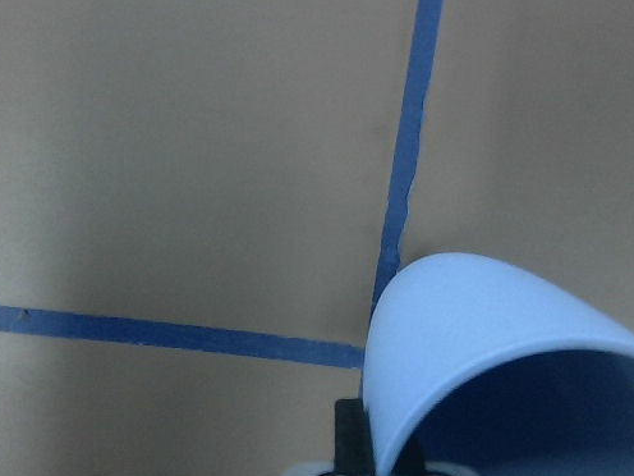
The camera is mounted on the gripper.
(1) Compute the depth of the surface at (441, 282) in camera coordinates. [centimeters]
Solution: 19.8 centimeters
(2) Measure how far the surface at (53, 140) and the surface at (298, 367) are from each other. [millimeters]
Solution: 130 millimeters
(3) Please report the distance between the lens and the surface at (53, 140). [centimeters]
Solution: 22.6 centimeters
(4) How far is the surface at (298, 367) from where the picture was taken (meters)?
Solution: 0.242 meters
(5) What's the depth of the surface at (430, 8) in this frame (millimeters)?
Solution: 233 millimeters
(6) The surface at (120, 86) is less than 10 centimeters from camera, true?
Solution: no
